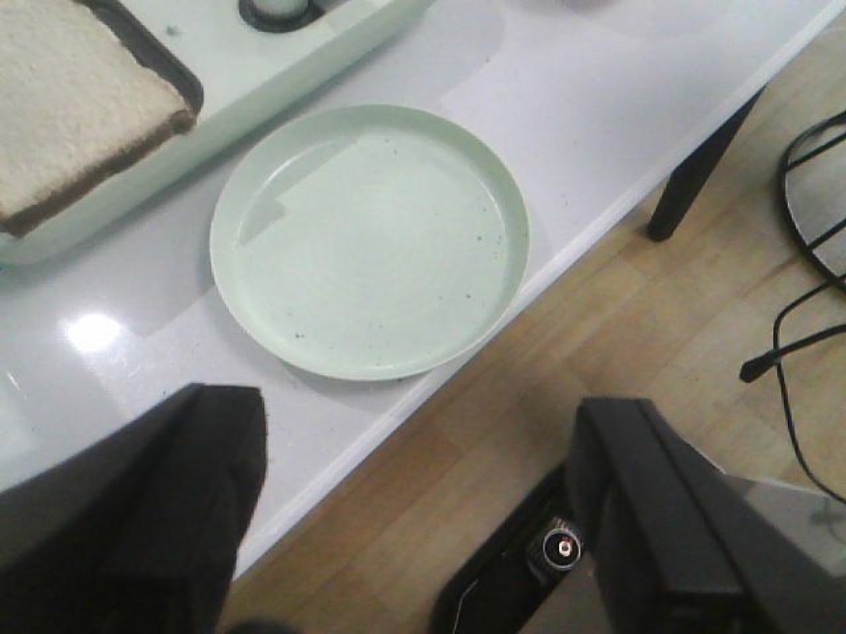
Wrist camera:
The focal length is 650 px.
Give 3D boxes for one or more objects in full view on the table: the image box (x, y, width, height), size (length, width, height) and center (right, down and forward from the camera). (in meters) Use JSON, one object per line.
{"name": "light green plate", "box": [210, 106, 319, 274], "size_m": [0.176, 0.175, 0.019], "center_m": [-0.030, -0.049, 0.386]}

